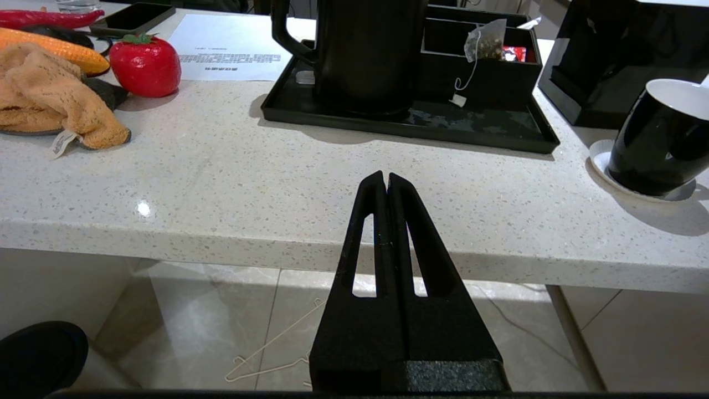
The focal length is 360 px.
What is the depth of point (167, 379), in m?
0.990
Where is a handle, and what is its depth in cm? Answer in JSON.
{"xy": [306, 54], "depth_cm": 43.9}
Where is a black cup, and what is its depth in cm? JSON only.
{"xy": [661, 147], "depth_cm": 34.5}
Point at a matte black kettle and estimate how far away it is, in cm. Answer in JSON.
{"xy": [363, 59], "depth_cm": 41.3}
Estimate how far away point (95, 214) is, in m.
0.297
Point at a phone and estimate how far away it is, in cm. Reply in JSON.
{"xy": [141, 15], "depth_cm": 64.7}
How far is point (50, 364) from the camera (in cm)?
69.2
